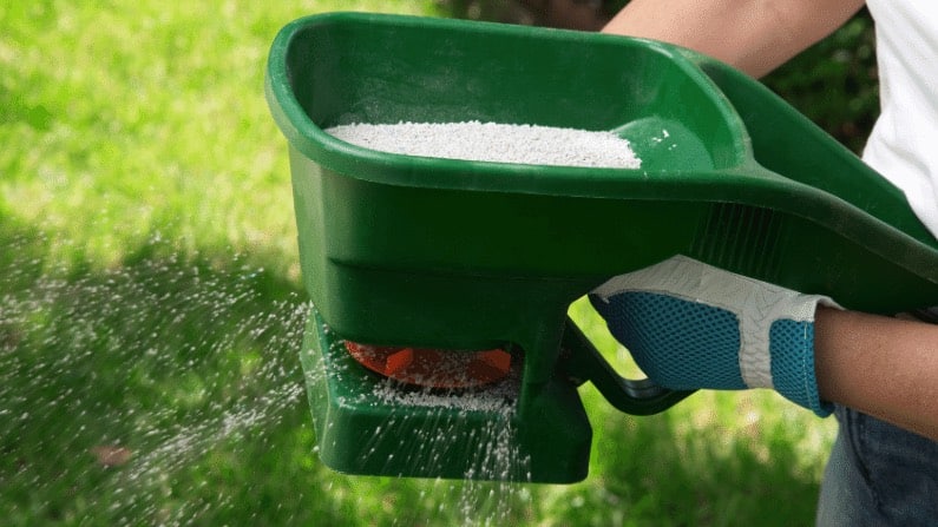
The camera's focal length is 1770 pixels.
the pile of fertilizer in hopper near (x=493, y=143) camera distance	113.2 cm.
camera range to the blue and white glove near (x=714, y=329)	110.1 cm.
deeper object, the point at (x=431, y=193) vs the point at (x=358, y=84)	The point at (x=358, y=84).
